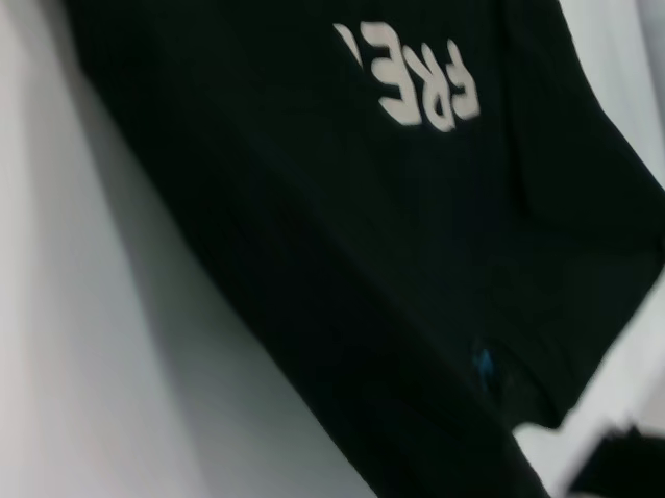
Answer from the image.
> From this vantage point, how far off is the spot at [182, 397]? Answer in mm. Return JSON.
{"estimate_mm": 200}
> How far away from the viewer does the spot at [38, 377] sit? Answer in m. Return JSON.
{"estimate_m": 0.166}
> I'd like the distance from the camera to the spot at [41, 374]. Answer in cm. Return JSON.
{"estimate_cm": 16.7}
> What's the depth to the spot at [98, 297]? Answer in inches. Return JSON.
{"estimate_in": 7.2}
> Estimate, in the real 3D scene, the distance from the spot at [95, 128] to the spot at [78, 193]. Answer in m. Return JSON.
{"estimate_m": 0.021}
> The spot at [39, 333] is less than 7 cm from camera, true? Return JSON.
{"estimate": false}
